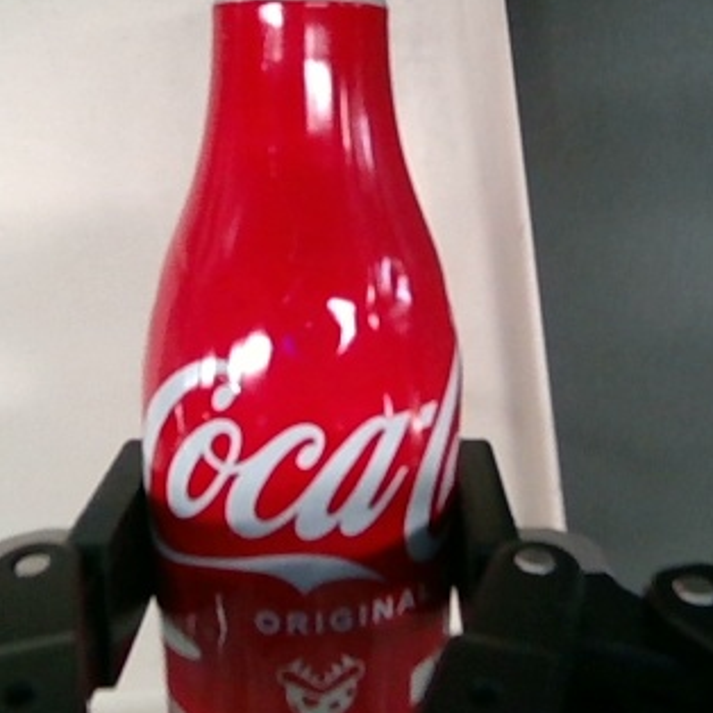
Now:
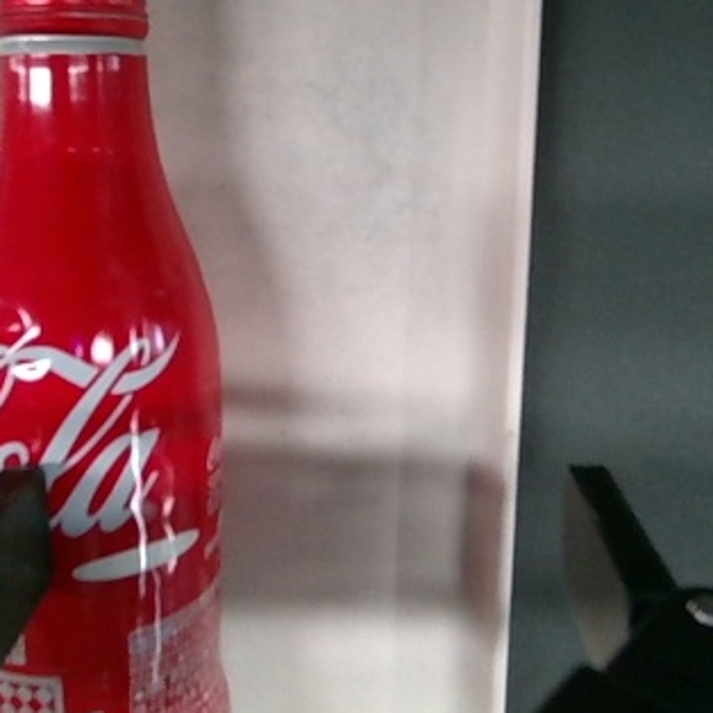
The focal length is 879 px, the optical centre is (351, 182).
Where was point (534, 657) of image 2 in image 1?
[576, 413]
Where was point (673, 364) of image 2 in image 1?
[649, 153]
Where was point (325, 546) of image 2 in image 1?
hidden
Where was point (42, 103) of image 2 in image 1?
moved
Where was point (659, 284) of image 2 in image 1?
[627, 89]
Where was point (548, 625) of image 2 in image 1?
[583, 385]
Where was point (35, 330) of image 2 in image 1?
moved
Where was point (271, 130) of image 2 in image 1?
hidden
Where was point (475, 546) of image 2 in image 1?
[512, 328]
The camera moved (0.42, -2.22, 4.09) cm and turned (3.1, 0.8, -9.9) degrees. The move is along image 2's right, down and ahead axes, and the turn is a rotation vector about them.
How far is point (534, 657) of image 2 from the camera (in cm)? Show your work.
Same point in image 1: (576, 413)
Lens distortion: small
Corrected for the turn = (576, 413) rotated by (-3.1, -0.8, 9.9) degrees = (519, 499)
Shift in y = 499 - 657 = -158 px
Pixels from centre = 499 - 182 = 317 px
Depth = (focal length * move down - pixels from centre * move ahead) / shift = (879 * (-2.22) - 317 * 4.09) / (-158) = (-1951.38 - 1296.53) / (-158) = -3247.91 / (-158) = 20.6 cm
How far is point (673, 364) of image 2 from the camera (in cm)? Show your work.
Same point in image 1: (649, 153)
Lens distortion: small
Corrected for the turn = (649, 153) rotated by (-3.1, -0.8, 9.9) degrees = (632, 251)
Shift in y = 251 - 364 = -113 px
Pixels from centre = 251 - 182 = 69 px
Depth = (focal length * move down - pixels from centre * move ahead) / shift = (879 * (-2.22) - 69 * 4.09) / (-113) = (-1951.38 - 282.21) / (-113) = -2233.59 / (-113) = 19.8 cm
